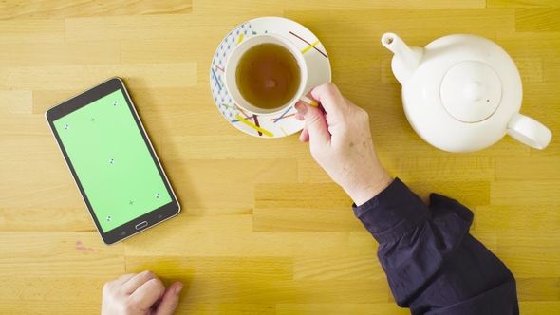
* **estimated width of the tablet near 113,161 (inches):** 4.6
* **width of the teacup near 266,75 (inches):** 3.9
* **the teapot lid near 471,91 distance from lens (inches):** 19.0
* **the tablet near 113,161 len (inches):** 8.2
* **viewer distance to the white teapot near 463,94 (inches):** 19.4
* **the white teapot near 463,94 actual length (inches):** 8.2
